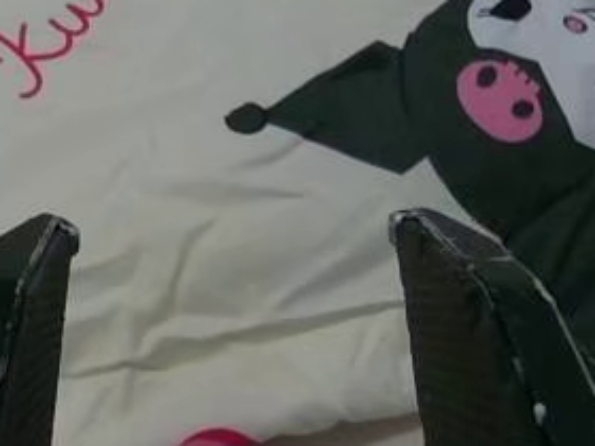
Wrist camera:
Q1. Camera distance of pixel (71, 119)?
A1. about 38.6 centimeters

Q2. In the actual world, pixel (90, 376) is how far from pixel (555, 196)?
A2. about 20.4 centimeters

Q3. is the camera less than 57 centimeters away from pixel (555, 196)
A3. yep

